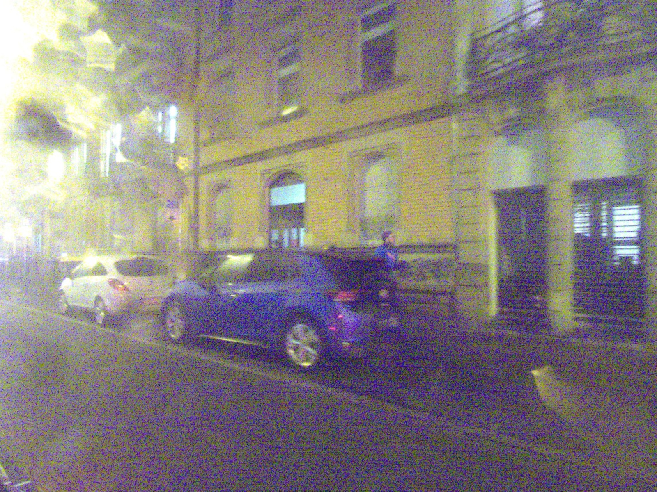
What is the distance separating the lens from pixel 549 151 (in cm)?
702

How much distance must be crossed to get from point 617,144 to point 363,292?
4.84m

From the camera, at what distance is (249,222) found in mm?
11573

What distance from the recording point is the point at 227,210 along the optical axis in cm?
1262

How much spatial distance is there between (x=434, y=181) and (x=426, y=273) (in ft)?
5.74

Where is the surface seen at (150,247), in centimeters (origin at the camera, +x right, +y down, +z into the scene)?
(-662, 3, 1502)

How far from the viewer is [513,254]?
7.77 meters

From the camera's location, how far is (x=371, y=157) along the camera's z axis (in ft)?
30.3

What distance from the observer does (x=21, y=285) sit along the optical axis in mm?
21420

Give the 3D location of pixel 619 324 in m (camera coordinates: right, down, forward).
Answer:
(4.68, 1.23, 6.78)

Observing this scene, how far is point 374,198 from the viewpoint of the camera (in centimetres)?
919

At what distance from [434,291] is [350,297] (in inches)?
144

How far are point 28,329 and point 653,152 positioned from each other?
37.1 ft

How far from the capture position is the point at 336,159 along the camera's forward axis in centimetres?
966

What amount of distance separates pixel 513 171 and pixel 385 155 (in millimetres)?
2687

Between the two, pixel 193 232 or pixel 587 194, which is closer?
pixel 587 194

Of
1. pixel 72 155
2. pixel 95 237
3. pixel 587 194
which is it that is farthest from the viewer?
pixel 72 155

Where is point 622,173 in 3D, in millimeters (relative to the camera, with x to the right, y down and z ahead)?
(4458, -1080, 6387)

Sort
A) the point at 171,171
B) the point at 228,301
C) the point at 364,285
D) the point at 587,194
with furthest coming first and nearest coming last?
the point at 171,171 → the point at 587,194 → the point at 228,301 → the point at 364,285

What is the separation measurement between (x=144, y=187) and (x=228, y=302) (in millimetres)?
11118

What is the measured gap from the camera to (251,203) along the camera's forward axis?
455 inches

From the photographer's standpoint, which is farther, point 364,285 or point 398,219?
point 398,219

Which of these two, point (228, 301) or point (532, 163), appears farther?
point (532, 163)
